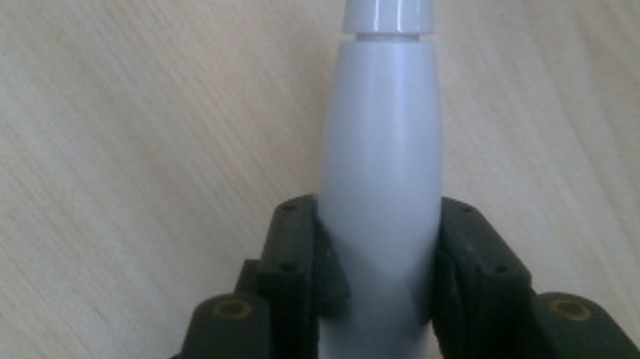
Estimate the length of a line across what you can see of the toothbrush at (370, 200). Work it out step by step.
Real size ≈ 2.3 cm
Edge pixels: (318, 200), (439, 201)
Apparent size = sqrt((439 - 318)^2 + (201 - 200)^2) = 121 px
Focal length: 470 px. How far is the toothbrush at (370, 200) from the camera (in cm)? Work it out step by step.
Depth = focal length * real size / apparent size = 470 * 2.3 / 121 = 8.9 cm
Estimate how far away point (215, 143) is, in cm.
13.0
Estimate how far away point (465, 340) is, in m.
0.077
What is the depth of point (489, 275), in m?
0.073
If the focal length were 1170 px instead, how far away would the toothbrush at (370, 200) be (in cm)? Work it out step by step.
Depth = focal length * real size / apparent size = 1170 * 2.3 / 121 = 22.2 cm
